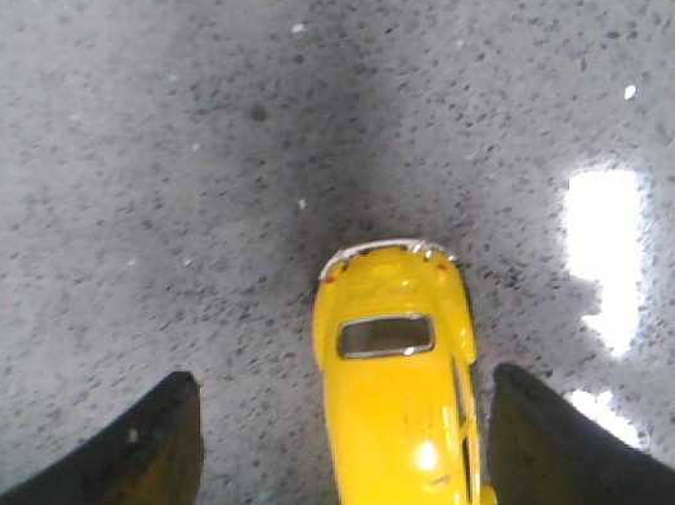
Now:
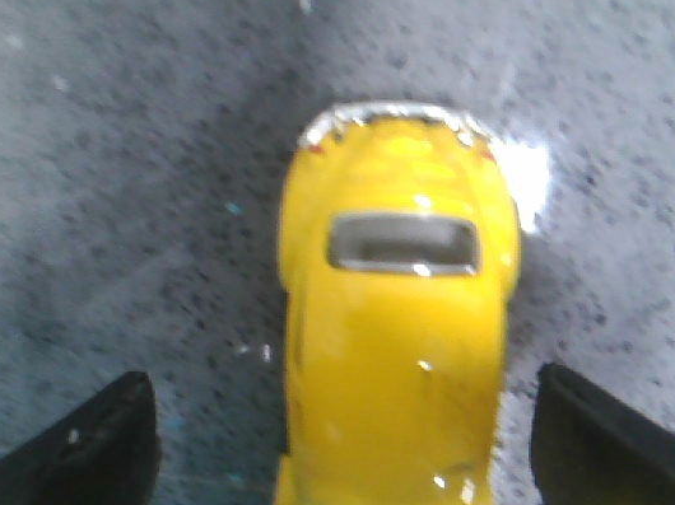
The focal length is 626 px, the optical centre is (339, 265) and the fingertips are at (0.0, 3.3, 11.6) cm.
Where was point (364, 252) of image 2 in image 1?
[362, 346]
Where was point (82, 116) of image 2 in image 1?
[177, 300]
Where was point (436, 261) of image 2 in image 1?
[408, 344]
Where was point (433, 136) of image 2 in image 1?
[405, 259]
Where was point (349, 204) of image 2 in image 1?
[350, 314]
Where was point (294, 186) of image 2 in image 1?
[319, 308]
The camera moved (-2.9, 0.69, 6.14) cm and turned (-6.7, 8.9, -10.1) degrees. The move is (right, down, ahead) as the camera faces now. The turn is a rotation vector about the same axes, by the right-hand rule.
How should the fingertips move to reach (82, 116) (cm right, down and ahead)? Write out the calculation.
In image 1: (177, 300)
Lens distortion: small
Without the rotation = (177, 300) rotated by (6.7, -8.9, 10.1) degrees = (70, 187)
Shift in y = 187 − 116 = 71 px
Pixels from centre = 187 − 265 = -78 px
Depth = (focal length × move down − pixels from centre × move ahead) ÷ shift = (626 × 0.69 − (-78) × 6.14) ÷ 71 = (431.94 − (-478.92)) ÷ 71 = 910.86 ÷ 71 = 12.8 cm
Right of the camera = (x − centre x) × depth ÷ focal length = (82 − 339) × 12.8 ÷ 626 = -5.3 cm
Down from the camera = (y − centre y) × depth ÷ focal length = (116 − 265) × 12.8 ÷ 626 = -3.0 cm
From the fingertips = (right, down, depth) − fingertips = (-5.3, -3.0, 12.8) − (0.0, 3.3, 11.6) = (-5.3, -6.3, 1.2) cm
Between the fingers? no
